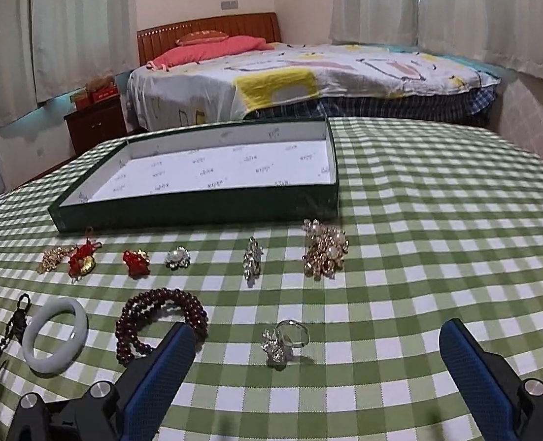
Prompt: Which is closer: the small crystal brooch at (x=252, y=261), pixel (x=398, y=149)? Use a full sentence.
Response: Of the two, the small crystal brooch at (x=252, y=261) and pixel (x=398, y=149), the one nearest the camera is the small crystal brooch at (x=252, y=261).

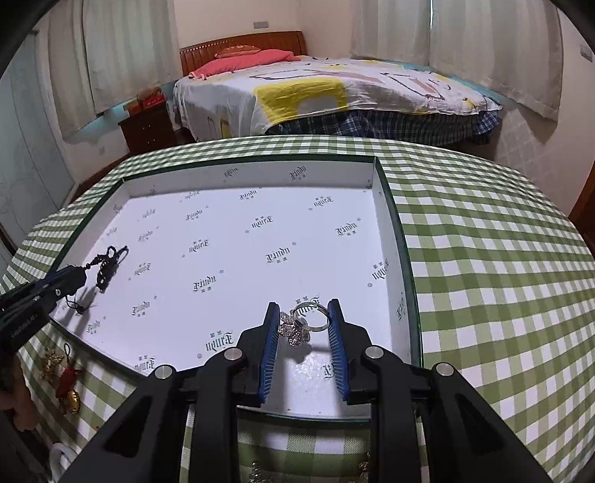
Prompt: Which is closer: pixel (x=255, y=399), pixel (x=418, y=67)? Use a full sentence.
Response: Of the two, pixel (x=255, y=399) and pixel (x=418, y=67), the one nearest the camera is pixel (x=255, y=399).

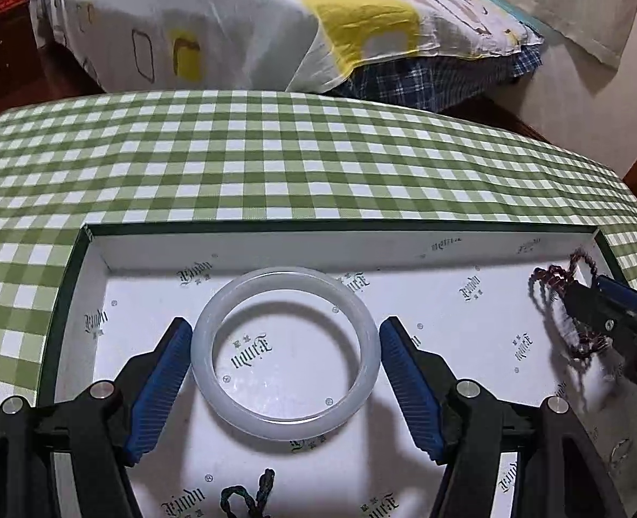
Prompt: Which is closer: the table at (x=232, y=160), the shallow white box at (x=92, y=300)? Use a full sentence.
Response: Of the two, the table at (x=232, y=160) and the shallow white box at (x=92, y=300), the one nearest the camera is the shallow white box.

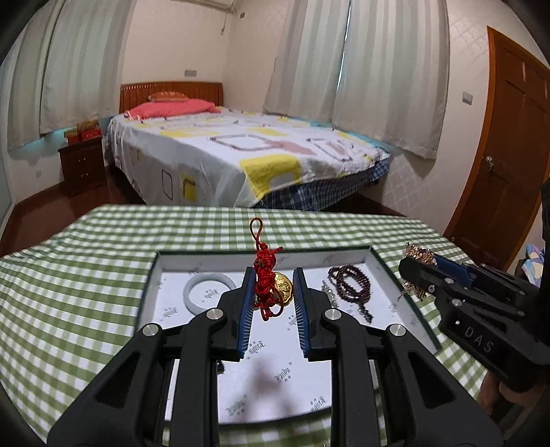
Prompt: Which is closer: pixel (x=371, y=129), the gold coin at (x=284, y=288)? Use a full sentence.
Response: Of the two, pixel (x=371, y=129) and the gold coin at (x=284, y=288), the one nearest the camera is the gold coin at (x=284, y=288).

